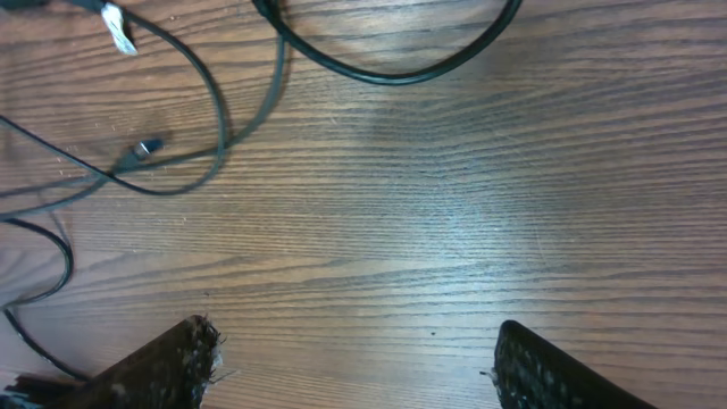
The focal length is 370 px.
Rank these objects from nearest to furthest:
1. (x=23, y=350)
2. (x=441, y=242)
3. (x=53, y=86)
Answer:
(x=441, y=242)
(x=53, y=86)
(x=23, y=350)

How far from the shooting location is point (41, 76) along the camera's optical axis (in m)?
0.221

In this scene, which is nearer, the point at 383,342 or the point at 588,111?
the point at 588,111

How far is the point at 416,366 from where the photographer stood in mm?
257

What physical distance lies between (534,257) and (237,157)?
0.558ft

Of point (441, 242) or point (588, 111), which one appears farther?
point (441, 242)

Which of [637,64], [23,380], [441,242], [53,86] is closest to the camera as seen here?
[637,64]

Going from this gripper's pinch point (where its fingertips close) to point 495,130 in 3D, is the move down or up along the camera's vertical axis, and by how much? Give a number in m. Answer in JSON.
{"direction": "up", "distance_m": 0.067}

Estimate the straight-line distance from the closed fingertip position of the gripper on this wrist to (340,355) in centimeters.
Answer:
19.6

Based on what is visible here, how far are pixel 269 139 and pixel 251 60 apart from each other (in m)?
0.040

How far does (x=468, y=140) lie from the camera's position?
16.9 cm

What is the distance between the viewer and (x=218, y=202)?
0.760ft

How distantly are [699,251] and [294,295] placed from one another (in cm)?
22.2

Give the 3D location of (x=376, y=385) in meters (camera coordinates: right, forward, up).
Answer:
(0.013, 0.279, -0.139)

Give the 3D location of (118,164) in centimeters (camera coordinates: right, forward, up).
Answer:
(-15.8, 24.0, 2.6)

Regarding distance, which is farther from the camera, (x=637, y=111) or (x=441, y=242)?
(x=441, y=242)

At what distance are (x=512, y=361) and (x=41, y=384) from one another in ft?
1.994

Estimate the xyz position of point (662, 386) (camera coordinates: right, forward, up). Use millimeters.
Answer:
(172, 207, -104)

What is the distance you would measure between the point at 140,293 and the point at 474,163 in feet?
0.950

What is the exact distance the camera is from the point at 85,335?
373mm

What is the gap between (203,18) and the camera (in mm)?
175

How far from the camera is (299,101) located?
183 millimetres

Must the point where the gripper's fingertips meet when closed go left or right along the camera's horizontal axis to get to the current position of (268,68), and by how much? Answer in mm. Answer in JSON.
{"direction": "left", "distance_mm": 44}

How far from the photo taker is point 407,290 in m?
0.224

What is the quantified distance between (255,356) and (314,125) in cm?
21.4

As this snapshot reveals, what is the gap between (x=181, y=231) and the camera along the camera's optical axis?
10.03 inches

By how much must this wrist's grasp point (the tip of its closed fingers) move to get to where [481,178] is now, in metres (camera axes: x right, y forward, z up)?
(0.058, 0.082, 0.047)
